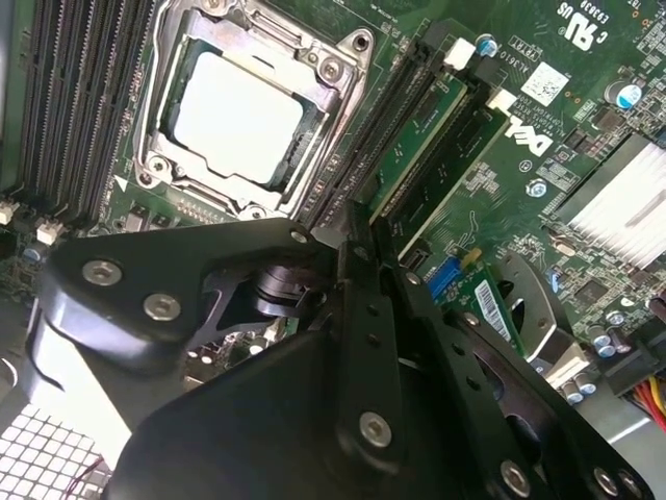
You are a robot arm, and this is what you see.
[request] Tell me the distance from the camera to the point at (196, 185).
1. 3 centimeters
2. 5 centimeters
3. 18 centimeters
4. 9 centimeters
[reply] 3
[request] How far would I have to move to get from the point at (196, 185) to the point at (631, 241) in a straight line?
1. 30 centimeters
2. 49 centimeters
3. 79 centimeters
4. 18 centimeters
[reply] 4
[request] What distance separates the point at (295, 22) from the camera?
1. 8 centimeters
2. 5 centimeters
3. 26 centimeters
4. 14 centimeters
[reply] 4
[request] Between the point at (177, 220) and the point at (575, 391), which is at greater depth?
1. the point at (177, 220)
2. the point at (575, 391)
[reply] 2
